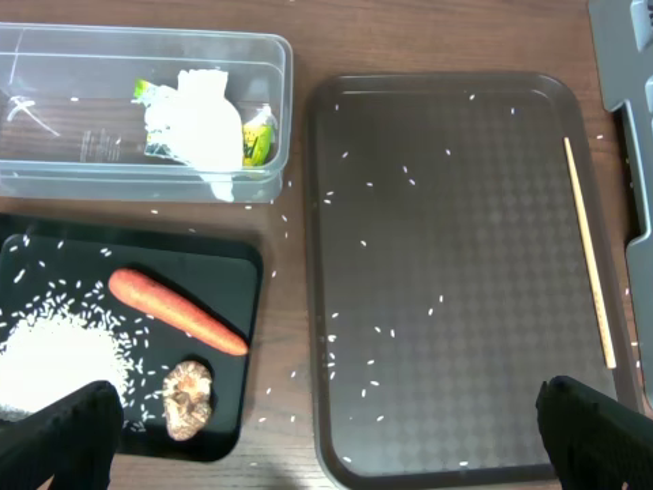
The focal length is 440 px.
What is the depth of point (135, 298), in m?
0.40
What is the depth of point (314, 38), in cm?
50.0
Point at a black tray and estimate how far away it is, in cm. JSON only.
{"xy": [438, 174], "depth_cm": 46.1}
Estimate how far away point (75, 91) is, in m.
0.46
